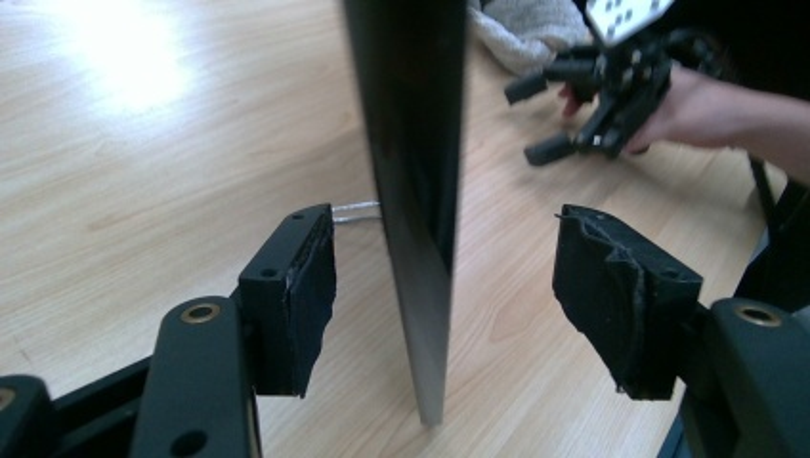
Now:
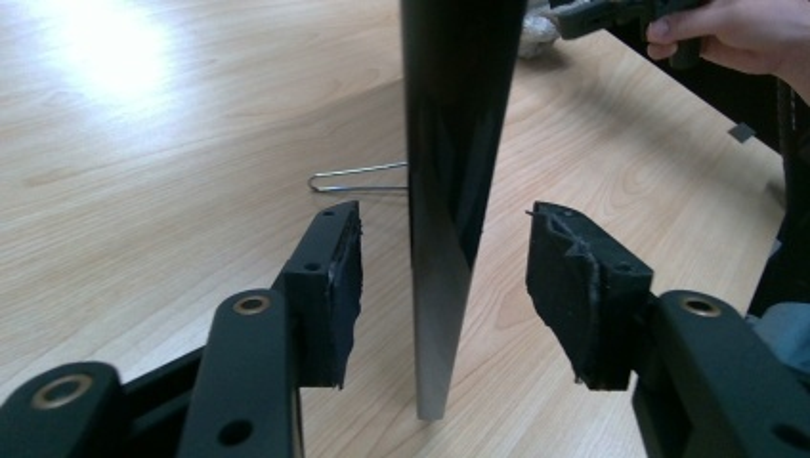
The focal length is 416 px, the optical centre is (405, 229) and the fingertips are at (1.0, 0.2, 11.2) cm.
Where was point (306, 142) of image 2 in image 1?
[321, 175]
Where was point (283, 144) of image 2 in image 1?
[301, 178]
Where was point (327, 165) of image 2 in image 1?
[340, 196]
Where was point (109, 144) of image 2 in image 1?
[153, 187]
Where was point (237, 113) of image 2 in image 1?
[260, 151]
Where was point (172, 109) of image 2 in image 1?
[203, 151]
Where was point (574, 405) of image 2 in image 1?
[557, 407]
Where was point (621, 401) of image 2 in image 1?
[603, 404]
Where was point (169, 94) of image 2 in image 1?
[199, 136]
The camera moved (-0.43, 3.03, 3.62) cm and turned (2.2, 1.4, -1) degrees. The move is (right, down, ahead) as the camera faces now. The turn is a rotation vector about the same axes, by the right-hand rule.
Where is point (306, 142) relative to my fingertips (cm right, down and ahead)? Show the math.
Match in image 1: (321, 175)
Lens distortion: small
Without the rotation = (321, 175) rotated by (-2.2, -1.4, 1) degrees = (312, 189)
Shift in y = 189 - 142 = 47 px
Pixels from centre = 189 - 229 = -40 px
Depth = (focal length · move down - pixels from centre · move ahead) / shift = (416 · 3.03 - (-40) · 3.62) / 47 = (1260.48 - (-144.8)) / 47 = 1405.28 / 47 = 29.9 cm
Right of the camera = (x - centre x) · depth / focal length = (306 - 405) · 29.9 / 416 = -7.1 cm
Down from the camera = (y - centre y) · depth / focal length = (142 - 229) · 29.9 / 416 = -6.3 cm
From the fingertips = (right, down, depth) - fingertips = (-7.1, -6.3, 29.9) - (1.0, 0.2, 11.2) = (-8.1, -6.5, 18.7) cm
Between the fingers? no
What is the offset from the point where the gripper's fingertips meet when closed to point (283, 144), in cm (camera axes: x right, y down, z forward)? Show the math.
Match in image 1: (301, 178)
Lens distortion: small
Without the rotation = (301, 178) rotated by (-2.2, -1.4, 1) degrees = (291, 192)
Shift in y = 192 - 144 = 48 px
Pixels from centre = 192 - 229 = -37 px
Depth = (focal length · move down - pixels from centre · move ahead) / shift = (416 · 3.03 - (-37) · 3.62) / 48 = (1260.48 - (-133.94)) / 48 = 1394.42 / 48 = 29.1 cm
Right of the camera = (x - centre x) · depth / focal length = (283 - 405) · 29.1 / 416 = -8.5 cm
Down from the camera = (y - centre y) · depth / focal length = (144 - 229) · 29.1 / 416 = -5.9 cm
From the fingertips = (right, down, depth) - fingertips = (-8.5, -5.9, 29.1) - (1.0, 0.2, 11.2) = (-9.5, -6.1, 17.9) cm
Between the fingers? no
